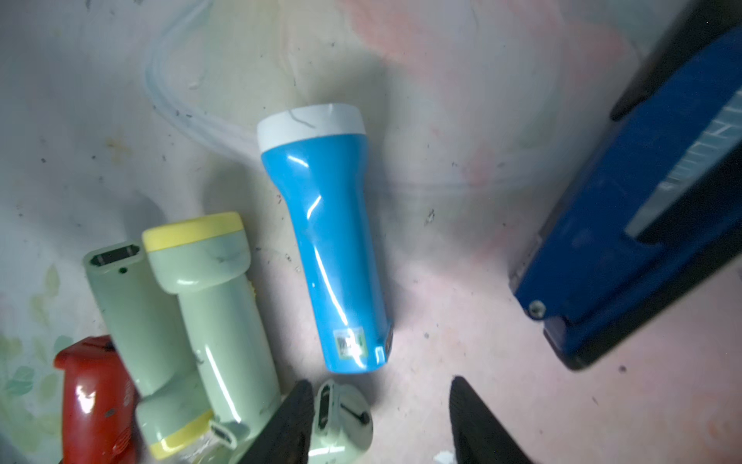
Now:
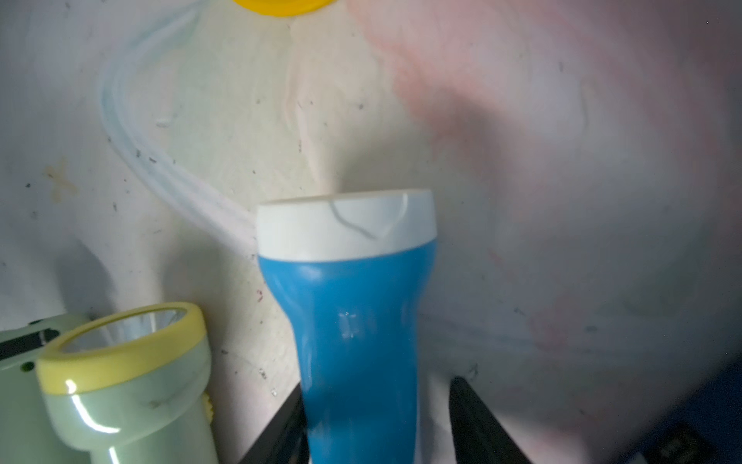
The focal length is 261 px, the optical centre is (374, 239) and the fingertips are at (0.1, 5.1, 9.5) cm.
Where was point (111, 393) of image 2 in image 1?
[192, 248]
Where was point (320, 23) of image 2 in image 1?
out of view
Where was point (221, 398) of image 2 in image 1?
[259, 284]
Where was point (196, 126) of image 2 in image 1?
[219, 83]
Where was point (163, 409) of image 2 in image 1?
[226, 265]
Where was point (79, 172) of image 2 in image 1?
[133, 137]
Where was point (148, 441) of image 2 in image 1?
[220, 290]
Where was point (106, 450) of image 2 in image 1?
[190, 293]
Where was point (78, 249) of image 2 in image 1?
[138, 197]
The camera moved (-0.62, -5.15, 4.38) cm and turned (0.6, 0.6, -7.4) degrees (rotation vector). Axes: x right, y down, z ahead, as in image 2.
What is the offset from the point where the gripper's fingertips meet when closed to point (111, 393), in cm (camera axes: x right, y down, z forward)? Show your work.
Same point in image 1: (192, 248)
Lens distortion: small
Corrected for the turn = (192, 248) rotated by (-0.6, -0.6, 7.4) degrees = (188, 227)
Disparity in y = 227 - 393 = -166 px
Pixels from centre = 227 - 239 = -12 px
Depth = (focal length * move down - pixels from centre * move ahead) / disparity = (261 * (-5.15) - (-12) * 4.38) / (-166) = (-1344.15 - (-52.56)) / (-166) = -1291.59 / (-166) = 7.8 cm
Right of the camera ~ -7.9 cm
Down from the camera ~ 4.3 cm
From the fingertips = (right, down, depth) - fingertips = (-7.9, 4.3, 7.8) - (0.1, 5.1, 9.5) = (-8.0, -0.8, -1.7) cm
Between the fingers? no
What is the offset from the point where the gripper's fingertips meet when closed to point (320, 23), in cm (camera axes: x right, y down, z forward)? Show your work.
Same point in image 1: out of view, so can't triangulate
Depth by eye ~ 9.5 cm
Right of the camera ~ -2.0 cm
Down from the camera ~ -7.4 cm
From the fingertips = (right, down, depth) - fingertips = (-2.0, -7.4, 9.5) - (0.1, 5.1, 9.5) = (-2.1, -12.5, 0.0) cm
Between the fingers? no
